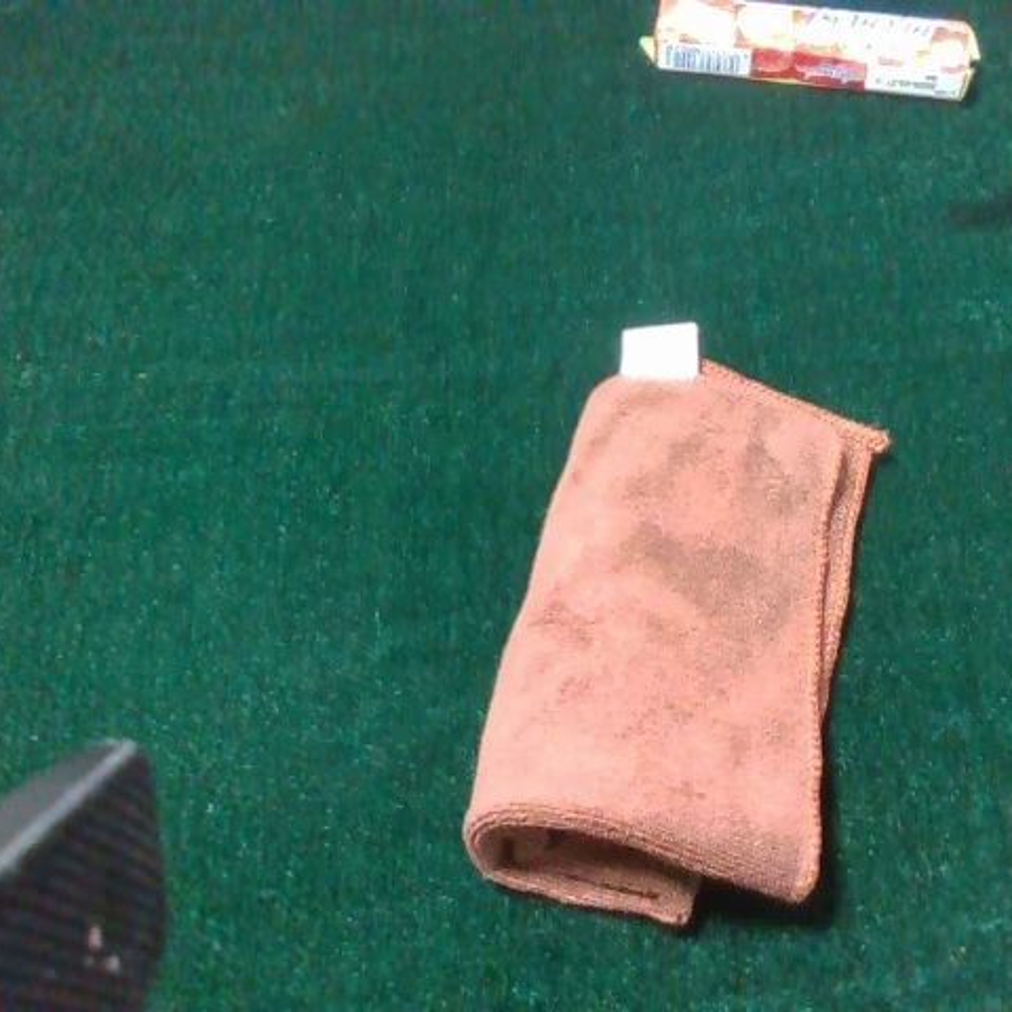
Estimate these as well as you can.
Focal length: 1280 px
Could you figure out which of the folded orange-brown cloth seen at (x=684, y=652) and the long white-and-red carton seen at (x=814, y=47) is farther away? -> The long white-and-red carton is the more distant one.
